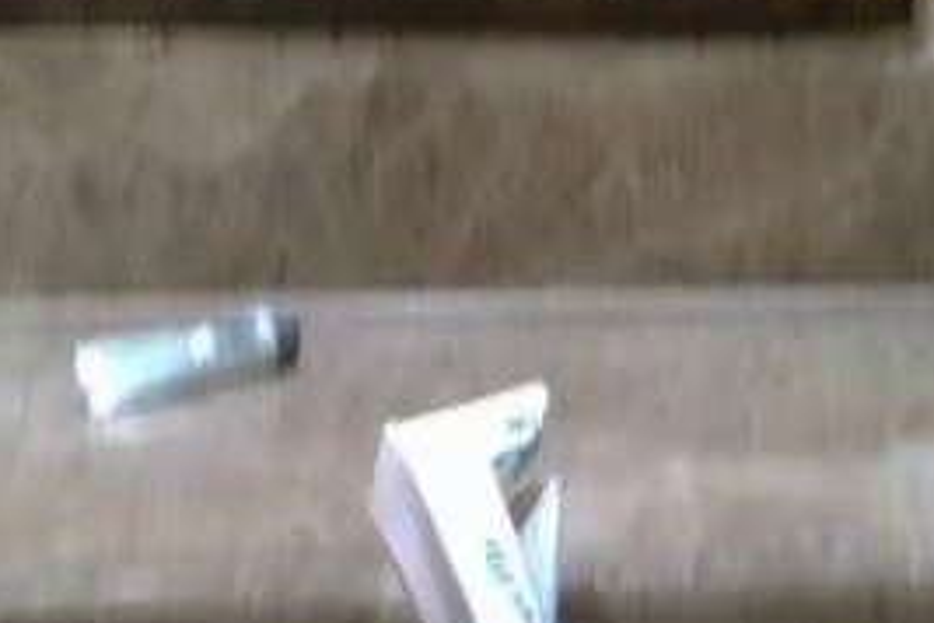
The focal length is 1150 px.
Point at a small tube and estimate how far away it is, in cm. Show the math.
Position in the image: (190, 362)
Edges: (79, 384), (299, 339)
Size in the image = sqrt((299 - 79)**2 + (384 - 339)**2) = 225 px
True size ~ 11.6 cm
Distance = focal length * true size / size in the image = 1150 * 11.6 / 225 = 59.3 cm
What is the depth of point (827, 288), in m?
0.782
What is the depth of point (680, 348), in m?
0.657
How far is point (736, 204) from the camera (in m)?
0.765
